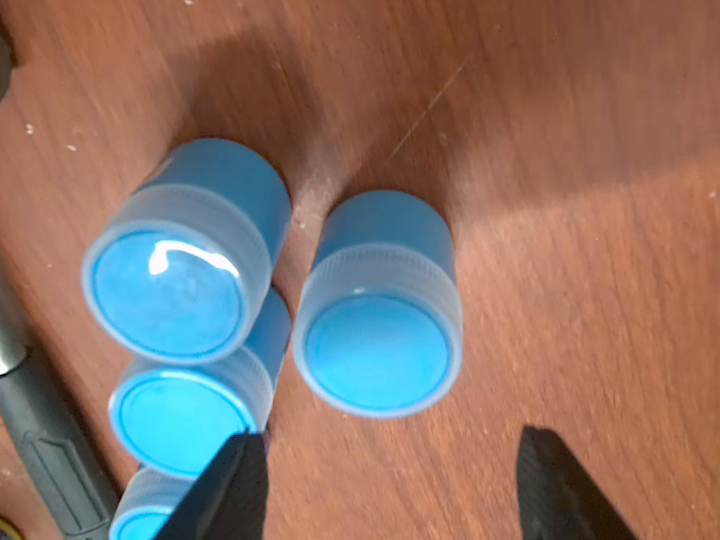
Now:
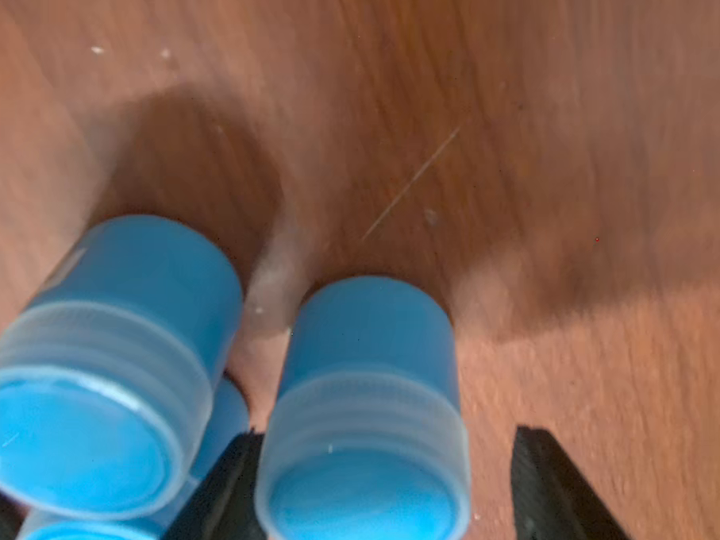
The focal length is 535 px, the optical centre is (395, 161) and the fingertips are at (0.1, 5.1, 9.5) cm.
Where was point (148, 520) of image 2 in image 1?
[220, 365]
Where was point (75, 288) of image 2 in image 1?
[170, 178]
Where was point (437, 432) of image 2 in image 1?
[438, 292]
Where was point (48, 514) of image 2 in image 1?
[143, 360]
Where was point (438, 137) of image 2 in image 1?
[448, 70]
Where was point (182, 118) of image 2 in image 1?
[249, 56]
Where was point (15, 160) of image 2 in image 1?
[117, 94]
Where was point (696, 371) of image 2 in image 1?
[670, 282]
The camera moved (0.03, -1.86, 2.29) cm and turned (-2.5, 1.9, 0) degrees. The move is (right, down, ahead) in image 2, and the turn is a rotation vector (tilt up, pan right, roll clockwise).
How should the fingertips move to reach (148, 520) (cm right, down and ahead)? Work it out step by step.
Match in image 1: (220, 365)
Lens distortion: small
Without the rotation = (220, 365) rotated by (2.5, -1.9, 0) degrees = (203, 341)
Disparity in y = 341 − 520 = -179 px
Pixels from centre = 341 − 161 = 180 px
Depth = (focal length × move down − pixels from centre × move ahead) / disparity = (535 × (-1.86) − 180 × 2.29) / (-179) = (-995.1 − 412.2) / (-179) = -1407.3 / (-179) = 7.9 cm
Right of the camera ≈ -3.6 cm
Down from the camera ≈ 4.9 cm
From the fingertips = (right, down, depth) − fingertips = (-3.6, 4.9, 7.9) − (0.1, 5.1, 9.5) = (-3.7, -0.2, -1.6) cm
If I closed now, would that point be between the fingertips? maybe
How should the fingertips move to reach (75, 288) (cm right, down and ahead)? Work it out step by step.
Match in image 1: (170, 178)
Lens distortion: small
Without the rotation = (170, 178) rotated by (2.5, -1.9, 0) degrees = (149, 155)
Disparity in y = 155 − 288 = -133 px
Pixels from centre = 155 − 161 = -6 px
Depth = (focal length × move down − pixels from centre × move ahead) / disparity = (535 × (-1.86) − (-6) × 2.29) / (-133) = (-995.1 − (-13.74)) / (-133) = -981.36 / (-133) = 7.4 cm
Right of the camera ≈ -4.4 cm
Down from the camera ≈ 1.6 cm
From the fingertips = (right, down, depth) − fingertips = (-4.4, 1.6, 7.4) − (0.1, 5.1, 9.5) = (-4.5, -3.5, -2.1) cm
If I closed now, would that point be between the fingertips? no
